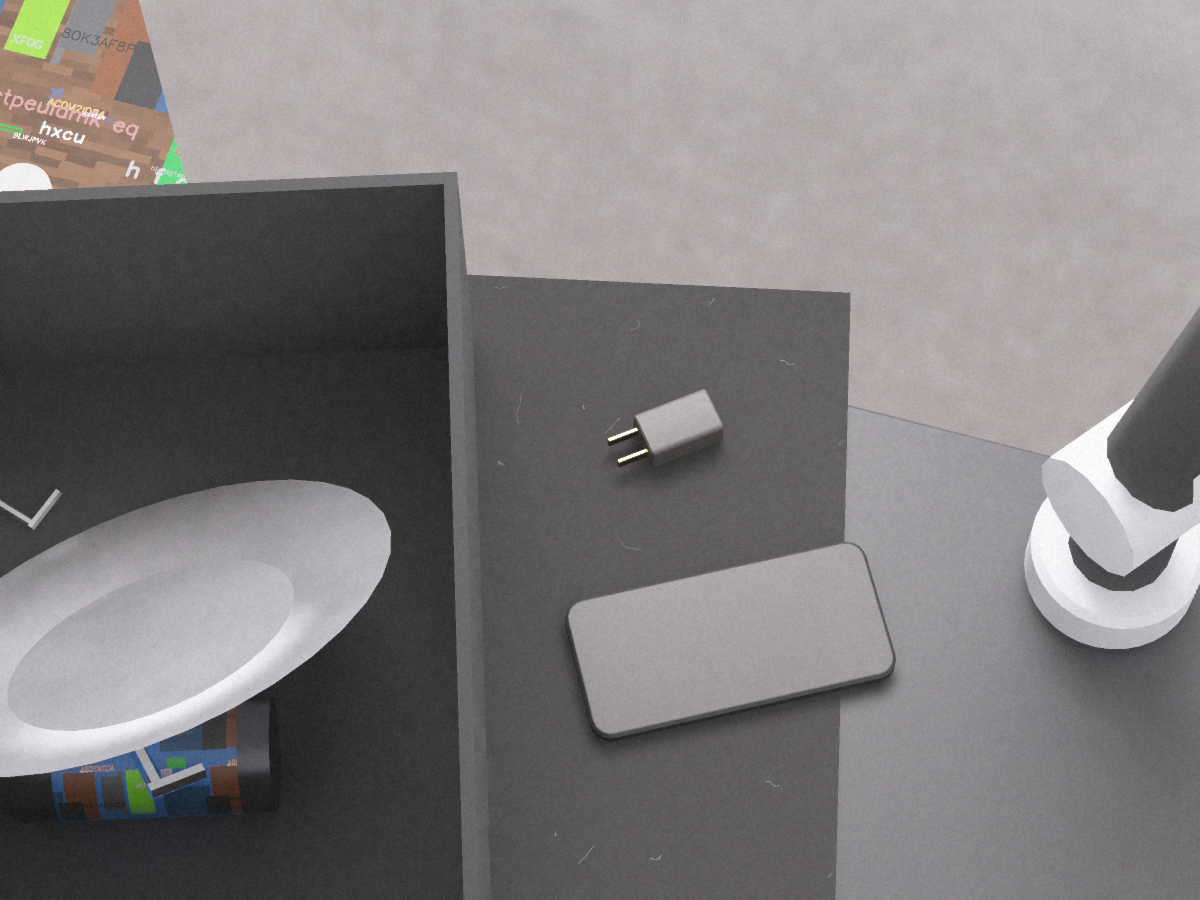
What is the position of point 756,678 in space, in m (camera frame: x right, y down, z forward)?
(0.076, 0.111, 1.473)

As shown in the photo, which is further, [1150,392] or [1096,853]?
[1096,853]

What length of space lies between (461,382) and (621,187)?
2.226 ft

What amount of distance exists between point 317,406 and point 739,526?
22.4 centimetres

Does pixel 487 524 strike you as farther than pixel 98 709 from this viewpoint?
Yes

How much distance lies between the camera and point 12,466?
5.018 feet

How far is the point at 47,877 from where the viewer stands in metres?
1.439

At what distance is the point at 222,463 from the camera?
1529mm

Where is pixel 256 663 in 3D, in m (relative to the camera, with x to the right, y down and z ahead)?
(-0.153, 0.095, 1.350)

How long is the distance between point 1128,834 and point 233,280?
509 millimetres

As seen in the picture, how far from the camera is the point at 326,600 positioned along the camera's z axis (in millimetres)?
1377

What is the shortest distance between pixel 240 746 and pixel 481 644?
0.427 ft

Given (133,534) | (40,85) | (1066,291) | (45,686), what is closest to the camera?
(45,686)

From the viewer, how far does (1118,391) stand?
2.078 meters

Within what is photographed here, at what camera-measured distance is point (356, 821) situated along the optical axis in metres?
1.449

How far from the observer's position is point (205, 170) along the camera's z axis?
7.115ft

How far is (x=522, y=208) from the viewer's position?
2.085 metres
